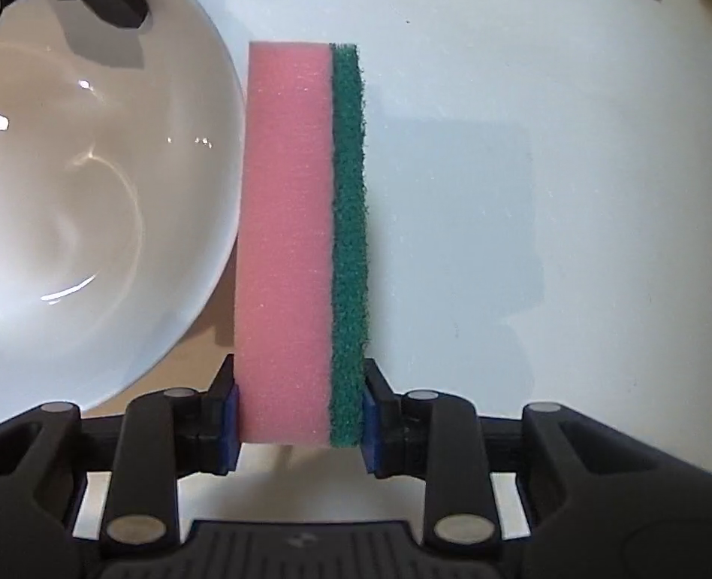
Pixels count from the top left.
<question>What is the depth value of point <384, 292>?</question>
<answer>Around 0.234 m</answer>
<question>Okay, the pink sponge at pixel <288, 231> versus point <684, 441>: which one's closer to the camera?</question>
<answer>The pink sponge at pixel <288, 231></answer>
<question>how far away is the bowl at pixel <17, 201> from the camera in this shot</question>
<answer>Around 0.175 m</answer>
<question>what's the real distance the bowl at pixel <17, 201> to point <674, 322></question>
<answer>Around 0.347 m</answer>
